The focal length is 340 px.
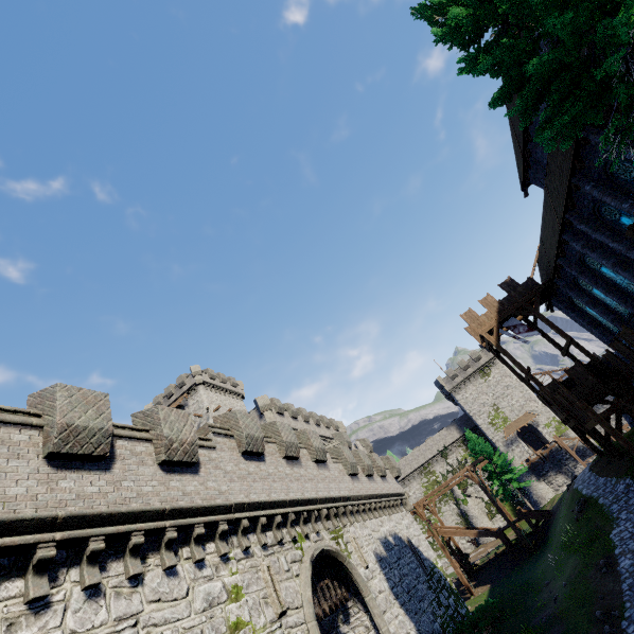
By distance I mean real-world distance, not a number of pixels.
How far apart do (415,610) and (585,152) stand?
80.1 ft

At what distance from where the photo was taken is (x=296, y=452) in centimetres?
1664

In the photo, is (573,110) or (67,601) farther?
(573,110)

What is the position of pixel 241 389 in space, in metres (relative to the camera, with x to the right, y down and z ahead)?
(-13.12, 12.72, 58.76)

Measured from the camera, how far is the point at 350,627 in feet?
48.0

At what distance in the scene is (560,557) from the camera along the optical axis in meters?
18.9

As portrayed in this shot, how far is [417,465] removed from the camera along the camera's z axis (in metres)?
58.9

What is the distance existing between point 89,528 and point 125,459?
6.24 feet

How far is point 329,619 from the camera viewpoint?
15.1 metres

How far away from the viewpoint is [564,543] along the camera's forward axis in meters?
18.2

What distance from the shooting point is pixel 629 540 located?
544 inches

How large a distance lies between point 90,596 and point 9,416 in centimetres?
420

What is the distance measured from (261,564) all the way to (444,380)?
2136 inches

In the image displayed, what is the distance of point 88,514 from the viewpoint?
746cm

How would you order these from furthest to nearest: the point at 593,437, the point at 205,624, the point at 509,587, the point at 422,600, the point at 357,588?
the point at 509,587 → the point at 593,437 → the point at 422,600 → the point at 357,588 → the point at 205,624

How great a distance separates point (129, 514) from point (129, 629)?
2.17 m

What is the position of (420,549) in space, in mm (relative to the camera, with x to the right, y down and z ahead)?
(7308, 16510, 23847)

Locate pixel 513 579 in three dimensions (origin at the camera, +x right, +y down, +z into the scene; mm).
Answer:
(14501, 19409, 24817)

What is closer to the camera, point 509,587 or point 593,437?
point 593,437

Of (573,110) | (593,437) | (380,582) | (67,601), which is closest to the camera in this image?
(67,601)

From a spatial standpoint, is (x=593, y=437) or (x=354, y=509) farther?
(x=593, y=437)

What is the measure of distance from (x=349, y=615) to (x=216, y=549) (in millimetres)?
8867

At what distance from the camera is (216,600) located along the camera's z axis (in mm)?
9092
